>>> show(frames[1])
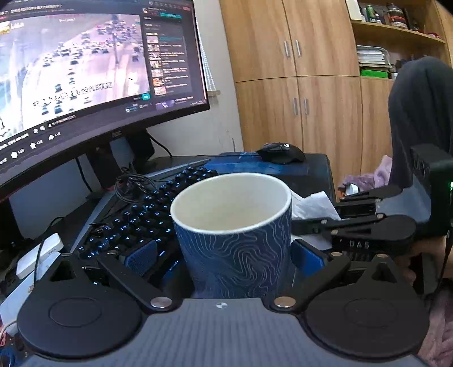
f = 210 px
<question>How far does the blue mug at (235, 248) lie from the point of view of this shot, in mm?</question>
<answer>Approx. 109 mm.</answer>
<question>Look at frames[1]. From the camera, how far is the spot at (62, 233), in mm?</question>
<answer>Approx. 306 mm.</answer>
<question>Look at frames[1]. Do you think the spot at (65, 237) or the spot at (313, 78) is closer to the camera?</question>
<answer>The spot at (65, 237).</answer>
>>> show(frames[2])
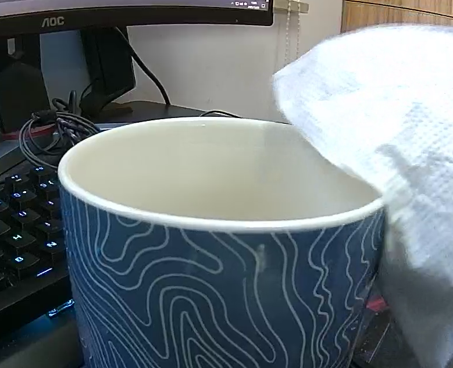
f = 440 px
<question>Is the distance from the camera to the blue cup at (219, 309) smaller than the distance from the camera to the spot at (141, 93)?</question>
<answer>Yep.</answer>
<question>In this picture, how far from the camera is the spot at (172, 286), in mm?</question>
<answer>Approx. 78 mm.</answer>
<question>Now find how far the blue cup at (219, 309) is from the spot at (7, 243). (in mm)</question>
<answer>Approx. 149 mm.</answer>
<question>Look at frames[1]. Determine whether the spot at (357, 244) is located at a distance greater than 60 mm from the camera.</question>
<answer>Yep.</answer>
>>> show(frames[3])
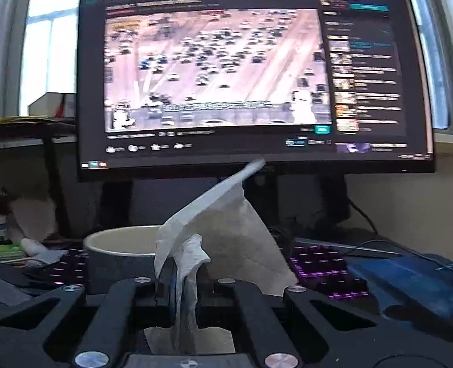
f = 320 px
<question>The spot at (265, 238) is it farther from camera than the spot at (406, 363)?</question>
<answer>Yep.</answer>
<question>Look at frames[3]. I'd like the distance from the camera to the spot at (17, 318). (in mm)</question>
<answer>Approx. 61 mm.</answer>
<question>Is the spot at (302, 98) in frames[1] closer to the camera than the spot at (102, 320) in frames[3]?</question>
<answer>Nope.</answer>
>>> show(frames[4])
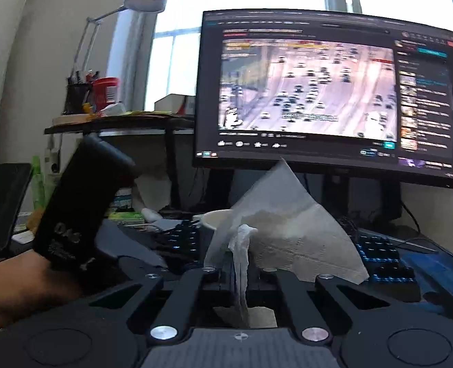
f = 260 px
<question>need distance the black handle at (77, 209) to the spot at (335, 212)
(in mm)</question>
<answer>Approx. 491 mm.</answer>
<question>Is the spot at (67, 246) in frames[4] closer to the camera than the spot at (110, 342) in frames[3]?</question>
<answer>Nope.</answer>
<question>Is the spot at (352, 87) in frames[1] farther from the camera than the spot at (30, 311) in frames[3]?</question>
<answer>Yep.</answer>
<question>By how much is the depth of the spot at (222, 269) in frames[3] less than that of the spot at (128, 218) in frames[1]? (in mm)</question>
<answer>124 mm.</answer>
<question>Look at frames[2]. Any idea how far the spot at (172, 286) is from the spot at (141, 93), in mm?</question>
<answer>Approx. 624 mm.</answer>
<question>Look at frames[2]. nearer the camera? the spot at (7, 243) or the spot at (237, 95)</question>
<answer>The spot at (7, 243).</answer>
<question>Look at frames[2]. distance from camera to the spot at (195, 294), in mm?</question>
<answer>Approx. 77 mm.</answer>
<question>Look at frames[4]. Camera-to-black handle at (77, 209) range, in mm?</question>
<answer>Approx. 152 mm.</answer>
